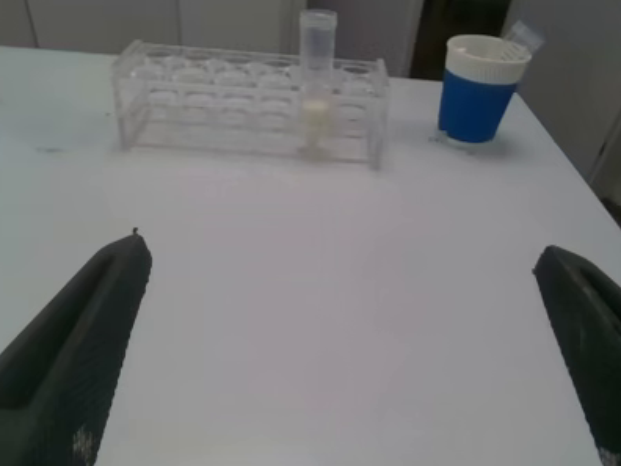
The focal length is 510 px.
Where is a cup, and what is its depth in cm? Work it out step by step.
Location: (486, 60)
Endpoints: (477, 144), (490, 36)
Apparent size = √((490 − 477)² + (144 − 36)²) = 109 px
Physical size ≈ 10.2 cm
Depth = focal length × physical size ÷ apparent size = 510 × 10.2 ÷ 109 = 47.7 cm
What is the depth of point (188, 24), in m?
1.275
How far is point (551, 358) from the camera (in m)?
0.307
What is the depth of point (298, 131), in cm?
47.7
